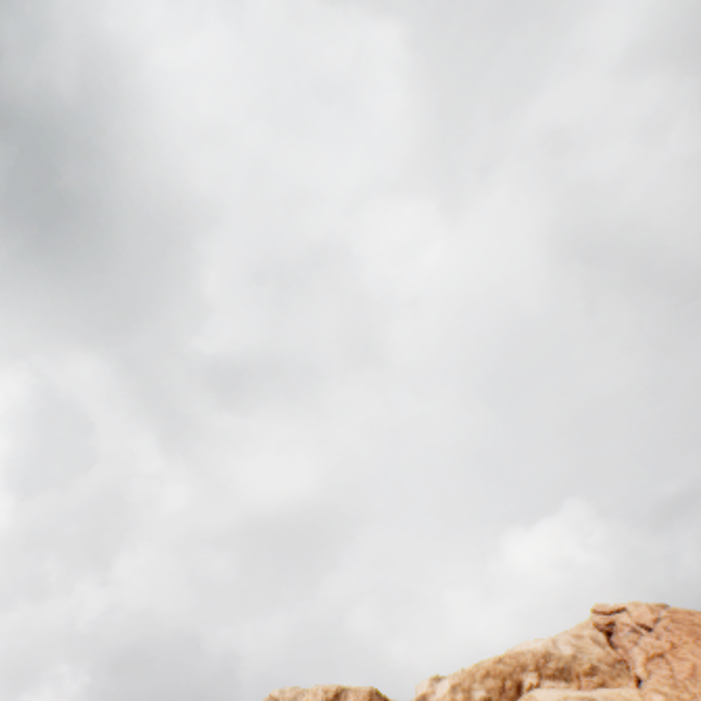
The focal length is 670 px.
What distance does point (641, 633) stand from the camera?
6807 centimetres

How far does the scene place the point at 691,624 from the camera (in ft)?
209

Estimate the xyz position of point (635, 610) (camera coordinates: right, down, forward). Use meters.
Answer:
(28.72, 27.48, 70.37)

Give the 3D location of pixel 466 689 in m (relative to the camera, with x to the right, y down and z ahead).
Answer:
(10.86, 33.19, 62.83)

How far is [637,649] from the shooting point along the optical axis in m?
63.8

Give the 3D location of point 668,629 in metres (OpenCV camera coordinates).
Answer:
(28.93, 26.49, 63.59)

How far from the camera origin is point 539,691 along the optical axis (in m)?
61.3

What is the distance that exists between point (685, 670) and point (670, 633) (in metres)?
4.03

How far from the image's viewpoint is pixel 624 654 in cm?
6645

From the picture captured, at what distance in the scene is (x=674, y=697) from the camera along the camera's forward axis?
57057 millimetres

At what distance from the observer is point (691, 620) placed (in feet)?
210

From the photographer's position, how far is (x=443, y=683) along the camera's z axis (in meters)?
64.0

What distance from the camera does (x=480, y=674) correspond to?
6374 cm
